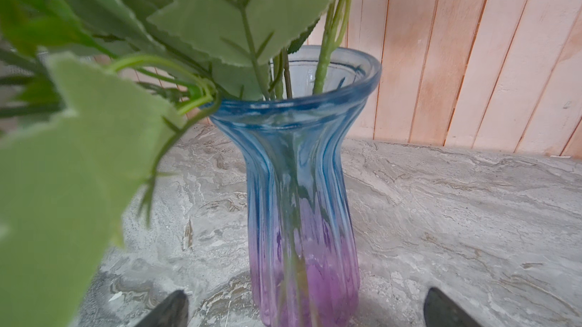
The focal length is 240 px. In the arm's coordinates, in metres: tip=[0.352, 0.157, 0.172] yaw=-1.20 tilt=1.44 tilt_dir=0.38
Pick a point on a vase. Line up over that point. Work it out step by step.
Vase: at (300, 196)
Going straight down, the gripper lands: below the picture
Gap right in the picture ≈ -0.001 m
Gap up in the picture ≈ 0.061 m
Picture right, in the arm's axes = (cos(yaw), sin(yaw)) = (cos(-1.20), sin(-1.20)) = (0.362, -0.932)
Picture up, in the arm's axes = (-sin(yaw), cos(yaw)) = (0.932, 0.362)
Move = gap right * picture right + gap up * picture up = -0.001 * (0.362, -0.932) + 0.061 * (0.932, 0.362) = (0.056, 0.023) m
New position = tip + move = (0.352, 0.157) + (0.056, 0.023) = (0.408, 0.180) m
Length of the move = sqrt(0.056^2 + 0.023^2) = 0.061 m
Lined up before the move (within 0.02 m)? 0.061 >= 0.02, so no
